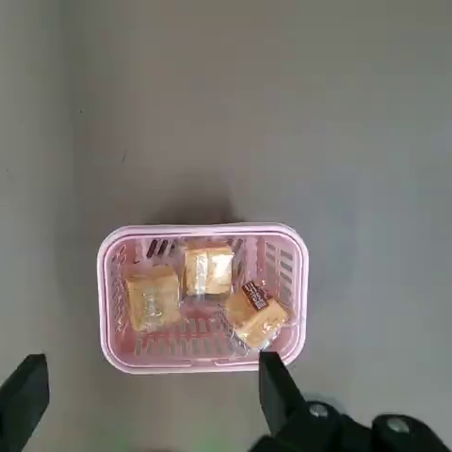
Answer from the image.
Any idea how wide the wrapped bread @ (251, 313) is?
8.5 centimeters.
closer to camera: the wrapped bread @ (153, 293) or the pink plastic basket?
The wrapped bread.
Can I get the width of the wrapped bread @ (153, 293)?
6.9 centimeters.
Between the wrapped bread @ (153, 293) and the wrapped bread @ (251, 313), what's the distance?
13.8 centimeters.
